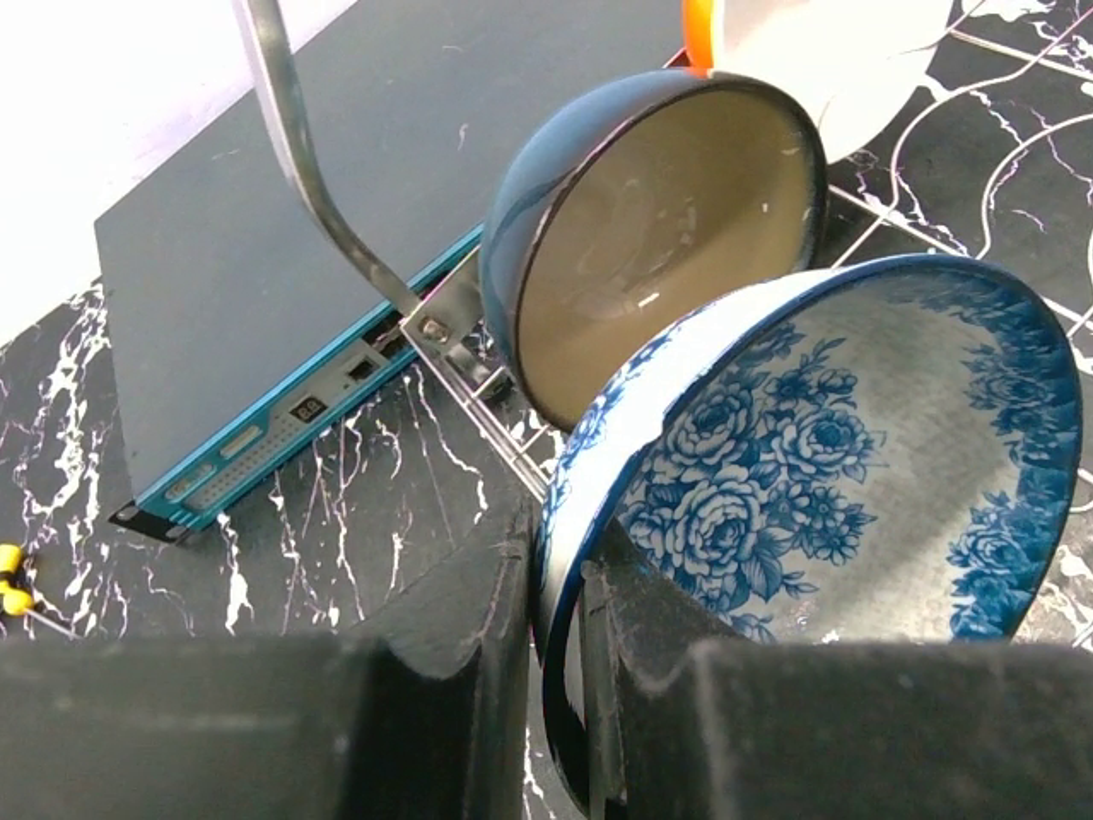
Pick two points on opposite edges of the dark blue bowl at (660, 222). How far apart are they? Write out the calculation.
Physical size ≈ 12.0 cm
Edge pixels: (487, 323), (801, 107)
Apparent size = √((801 - 487)² + (323 - 107)²) = 381 px
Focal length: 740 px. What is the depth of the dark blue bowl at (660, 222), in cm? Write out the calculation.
Depth = focal length × physical size / apparent size = 740 × 12.0 / 381 = 23.3 cm
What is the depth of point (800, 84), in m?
0.308
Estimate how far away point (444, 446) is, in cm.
37.2
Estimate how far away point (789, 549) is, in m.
0.179
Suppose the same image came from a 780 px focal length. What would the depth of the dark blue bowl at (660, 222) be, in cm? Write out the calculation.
Depth = focal length × physical size / apparent size = 780 × 12.0 / 381 = 24.6 cm
